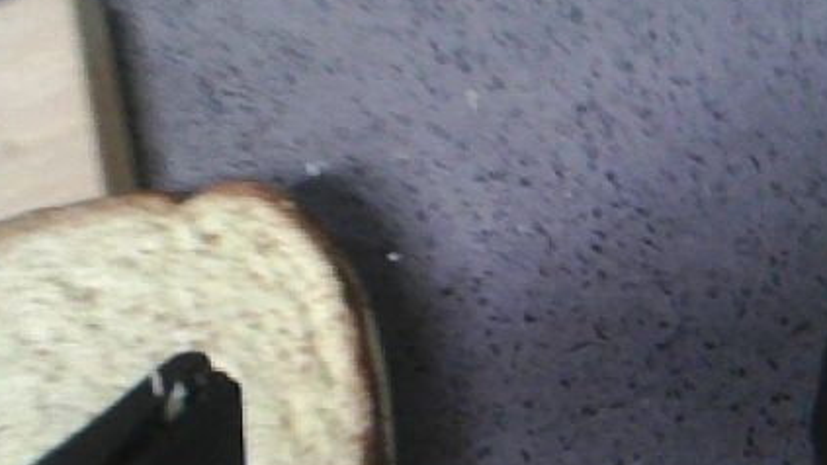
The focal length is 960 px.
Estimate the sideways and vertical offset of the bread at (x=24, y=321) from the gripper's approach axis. left by 10.6 cm, then down by 3.6 cm
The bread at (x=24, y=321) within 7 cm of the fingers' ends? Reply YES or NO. NO
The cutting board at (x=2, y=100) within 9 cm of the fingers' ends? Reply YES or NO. NO
